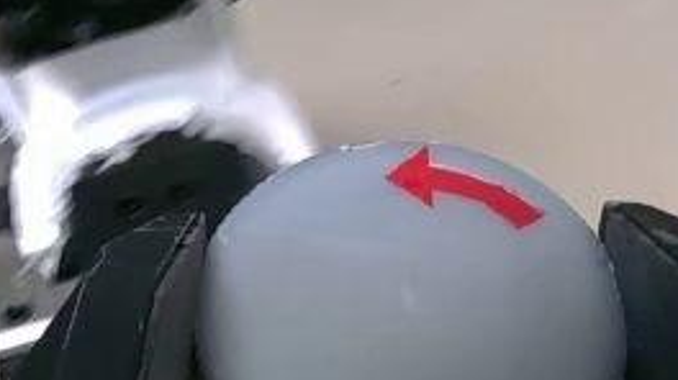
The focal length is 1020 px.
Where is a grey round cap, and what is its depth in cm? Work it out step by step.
Location: (412, 335)
Edge pixels: (201, 338), (622, 338)
Apparent span = 622 − 201 = 421 px
Physical span ≈ 4.7 cm
Distance = focal length × physical span / apparent span = 1020 × 4.7 / 421 = 11.4 cm
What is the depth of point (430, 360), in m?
0.106
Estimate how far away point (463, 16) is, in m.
0.563
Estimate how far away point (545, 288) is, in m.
0.112
